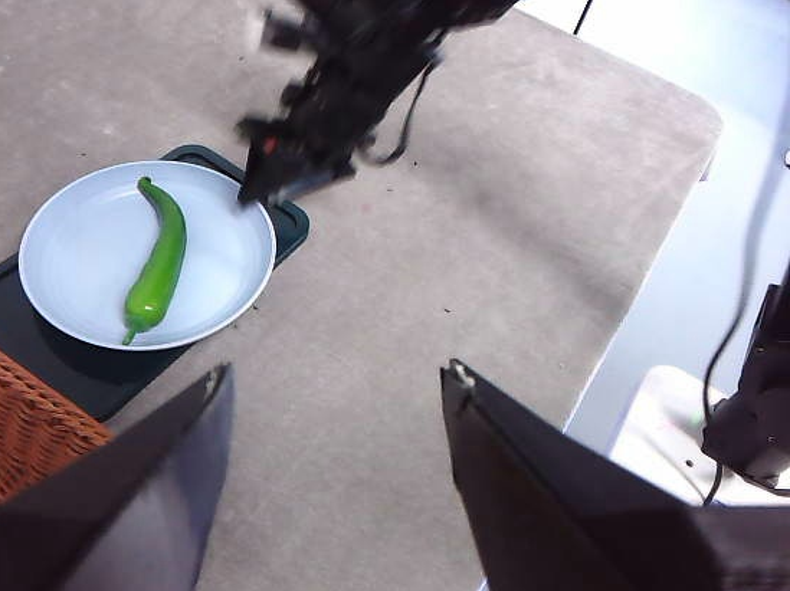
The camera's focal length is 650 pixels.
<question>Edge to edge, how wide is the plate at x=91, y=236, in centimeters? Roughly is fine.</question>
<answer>20 centimeters</answer>
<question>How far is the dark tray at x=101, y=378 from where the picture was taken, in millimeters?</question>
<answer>483 millimeters</answer>
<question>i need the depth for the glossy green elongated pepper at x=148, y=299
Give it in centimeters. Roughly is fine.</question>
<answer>50 centimeters</answer>
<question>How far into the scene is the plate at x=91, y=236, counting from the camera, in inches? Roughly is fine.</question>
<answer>22 inches</answer>
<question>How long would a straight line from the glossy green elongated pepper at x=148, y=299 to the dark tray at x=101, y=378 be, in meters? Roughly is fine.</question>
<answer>0.07 meters</answer>
